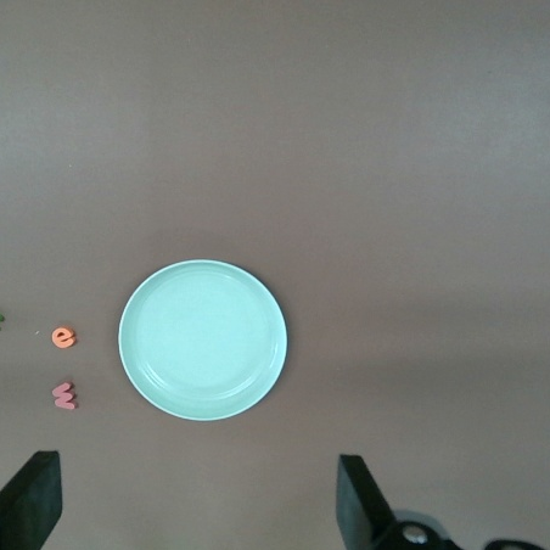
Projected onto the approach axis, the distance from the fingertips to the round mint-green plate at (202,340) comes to 16.2 in.
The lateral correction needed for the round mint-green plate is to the left.
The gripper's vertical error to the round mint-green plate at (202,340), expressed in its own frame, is 1.7 in down.
